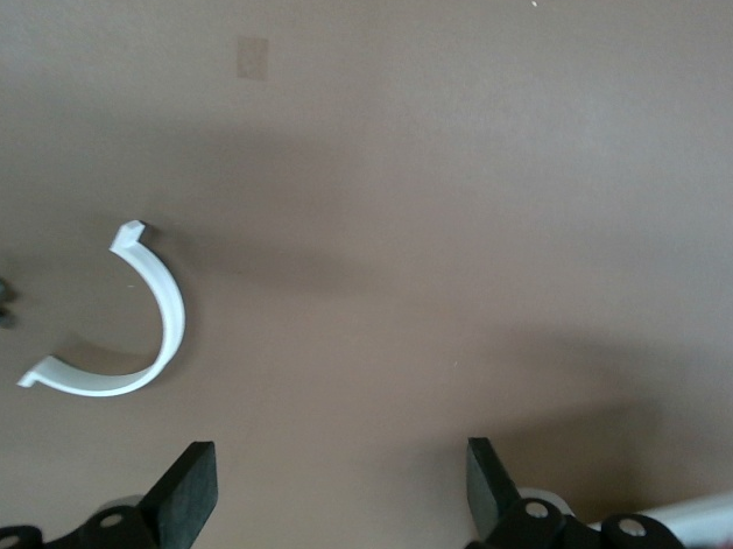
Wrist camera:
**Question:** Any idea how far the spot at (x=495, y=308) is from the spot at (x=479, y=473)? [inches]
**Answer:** Roughly 11.7 in in a straight line.

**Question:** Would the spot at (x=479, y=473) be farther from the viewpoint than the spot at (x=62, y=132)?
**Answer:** No.

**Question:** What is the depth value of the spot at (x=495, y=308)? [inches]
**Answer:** It's 16.2 in away.

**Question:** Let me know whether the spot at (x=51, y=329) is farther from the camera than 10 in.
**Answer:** Yes.

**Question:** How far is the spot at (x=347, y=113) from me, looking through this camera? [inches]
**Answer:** Roughly 14.2 in from the viewpoint.

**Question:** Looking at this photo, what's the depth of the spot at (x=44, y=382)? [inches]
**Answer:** 16.4 in.

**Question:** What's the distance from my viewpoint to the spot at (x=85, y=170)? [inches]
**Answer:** I'd estimate 14.9 in.

